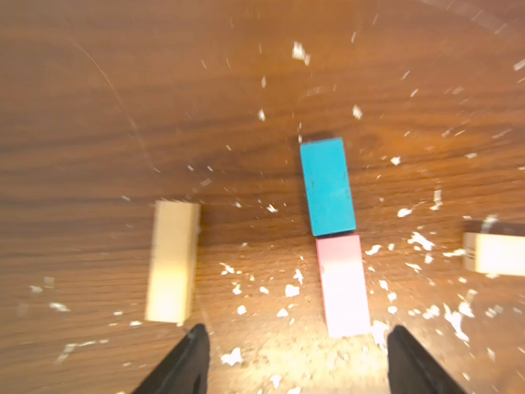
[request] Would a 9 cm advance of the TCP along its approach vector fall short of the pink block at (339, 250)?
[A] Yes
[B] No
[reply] [B] No
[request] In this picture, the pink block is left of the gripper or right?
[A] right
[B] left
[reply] [A] right
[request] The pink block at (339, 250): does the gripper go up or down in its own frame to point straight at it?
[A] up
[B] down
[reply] [B] down
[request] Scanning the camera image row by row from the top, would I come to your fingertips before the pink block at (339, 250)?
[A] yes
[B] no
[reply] [B] no
